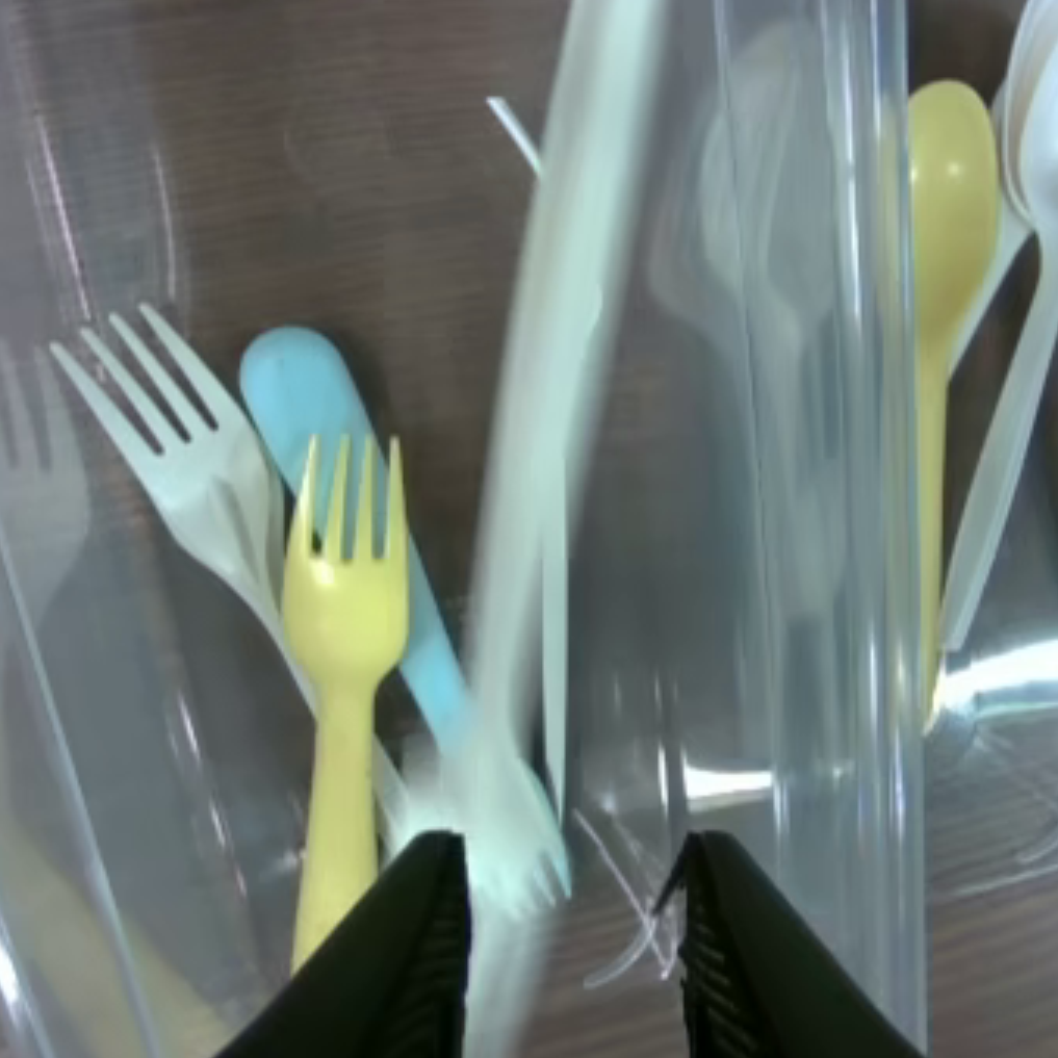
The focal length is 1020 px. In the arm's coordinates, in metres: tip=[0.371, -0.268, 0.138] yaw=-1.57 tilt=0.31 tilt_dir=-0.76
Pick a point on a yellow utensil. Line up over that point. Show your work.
Yellow utensil: pixel (344, 610)
Going straight down, the gripper lands at: (445, 526)
Error right in the image ≈ -0.023 m
Error up in the image ≈ -0.011 m
Image right, in the arm's axes = (cos(yaw), sin(yaw)) = (cos(-1.57), sin(-1.57)) = (0.001, -1.000)
Image up, in the arm's axes = (-sin(yaw), cos(yaw)) = (1.000, 0.001)
Move = error right × image right + error up × image up = -0.023 × (0.001, -1.000) + (-0.011) × (1.000, 0.001) = (-0.011, 0.023) m
Goal = tip + move = (0.371, -0.268) + (-0.011, 0.023) = (0.360, -0.245) m
Distance to move = √((-0.011)² + 0.023²) = 0.025 m
Already lined up (within 0.02 m)? 0.025 ≥ 0.02, so no
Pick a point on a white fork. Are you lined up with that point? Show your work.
White fork: pixel (204, 472)
Going straight down, the gripper lands at: (445, 526)
Error right in the image ≈ -0.050 m
Error up in the image ≈ 0.016 m
Image right, in the arm's axes = (cos(yaw), sin(yaw)) = (cos(-1.57), sin(-1.57)) = (0.001, -1.000)
Image up, in the arm's axes = (-sin(yaw), cos(yaw)) = (1.000, 0.001)
Move = error right × image right + error up × image up = -0.050 × (0.001, -1.000) + 0.016 × (1.000, 0.001) = (0.016, 0.050) m
Goal = tip + move = (0.371, -0.268) + (0.016, 0.050) = (0.387, -0.218) m
Distance to move = √(0.016² + 0.050²) = 0.052 m
Lined up (within 0.02 m)? 0.052 ≥ 0.02, so no
